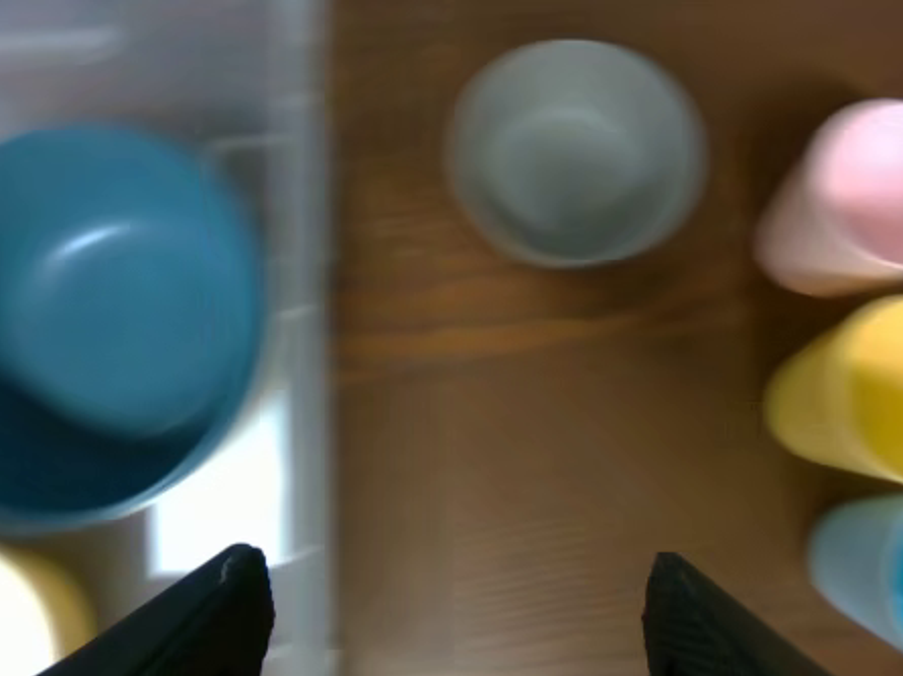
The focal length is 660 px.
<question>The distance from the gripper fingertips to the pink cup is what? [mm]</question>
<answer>roughly 341 millimeters</answer>
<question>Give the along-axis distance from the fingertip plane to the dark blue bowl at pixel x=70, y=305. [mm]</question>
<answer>roughly 241 millimeters</answer>
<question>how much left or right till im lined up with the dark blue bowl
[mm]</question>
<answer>194 millimeters to the left</answer>
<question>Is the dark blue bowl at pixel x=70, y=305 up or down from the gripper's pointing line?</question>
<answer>down</answer>
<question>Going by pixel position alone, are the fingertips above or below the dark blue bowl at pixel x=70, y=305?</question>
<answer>below</answer>
